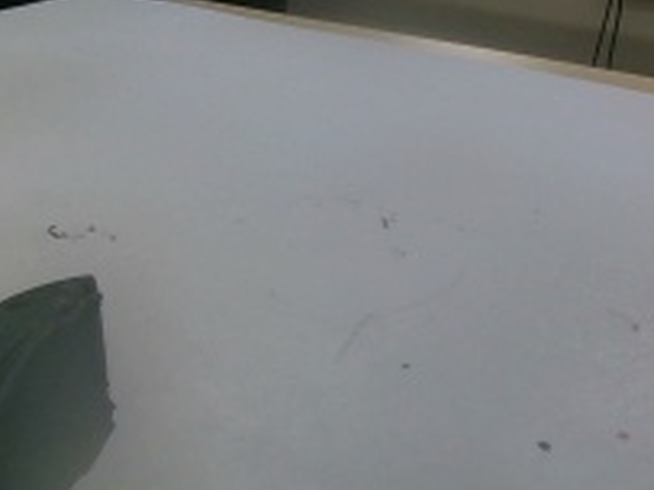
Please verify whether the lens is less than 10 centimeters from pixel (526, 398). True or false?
False
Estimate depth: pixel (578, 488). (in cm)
Roughly 16.7 centimeters
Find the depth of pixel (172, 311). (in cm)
Roughly 23.4 centimeters
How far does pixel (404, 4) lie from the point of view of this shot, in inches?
Roughly 62.9 inches
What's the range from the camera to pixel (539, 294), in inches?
Roughly 9.3 inches
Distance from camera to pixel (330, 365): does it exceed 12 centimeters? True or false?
True
